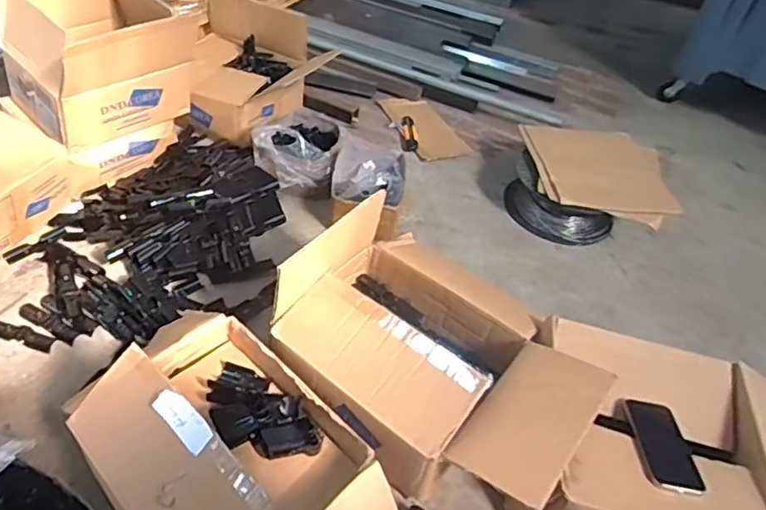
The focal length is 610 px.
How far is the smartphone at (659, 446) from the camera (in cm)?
87.2
